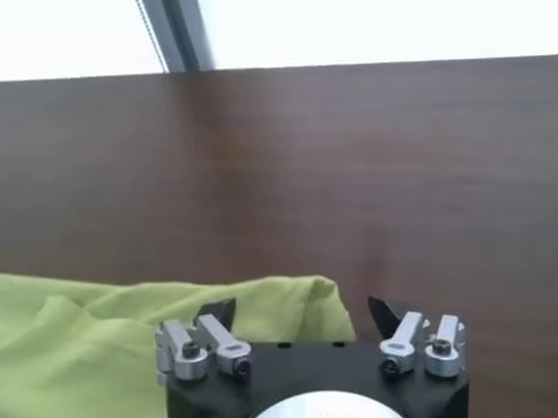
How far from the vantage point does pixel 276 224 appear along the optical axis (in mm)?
321

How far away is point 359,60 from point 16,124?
52.9 cm

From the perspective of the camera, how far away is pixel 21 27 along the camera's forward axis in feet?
2.419

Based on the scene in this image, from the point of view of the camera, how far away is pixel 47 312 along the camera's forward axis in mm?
277

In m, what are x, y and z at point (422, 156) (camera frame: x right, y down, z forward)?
(0.132, -0.048, 0.349)

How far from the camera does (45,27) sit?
728 mm

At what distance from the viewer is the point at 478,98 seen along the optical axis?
0.396 m

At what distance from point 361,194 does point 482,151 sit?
0.396 feet

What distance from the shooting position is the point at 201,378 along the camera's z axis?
0.144m

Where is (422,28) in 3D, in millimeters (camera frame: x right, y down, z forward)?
(223, -280, 588)

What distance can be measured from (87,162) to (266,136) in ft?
0.676

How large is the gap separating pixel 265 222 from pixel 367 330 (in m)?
0.125

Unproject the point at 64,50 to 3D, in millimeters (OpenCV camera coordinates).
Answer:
(-419, -310, 752)

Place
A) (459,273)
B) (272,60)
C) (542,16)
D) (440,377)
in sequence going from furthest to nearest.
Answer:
1. (272,60)
2. (542,16)
3. (459,273)
4. (440,377)

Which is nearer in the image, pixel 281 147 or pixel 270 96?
pixel 281 147

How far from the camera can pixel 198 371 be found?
0.471ft

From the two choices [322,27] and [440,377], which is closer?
[440,377]

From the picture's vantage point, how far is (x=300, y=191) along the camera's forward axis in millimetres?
344

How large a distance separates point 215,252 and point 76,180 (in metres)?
0.204

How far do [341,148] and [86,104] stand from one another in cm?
37.8

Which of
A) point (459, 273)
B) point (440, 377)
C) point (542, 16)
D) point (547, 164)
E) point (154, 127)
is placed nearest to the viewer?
point (440, 377)

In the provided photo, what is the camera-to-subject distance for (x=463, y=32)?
1.893 ft
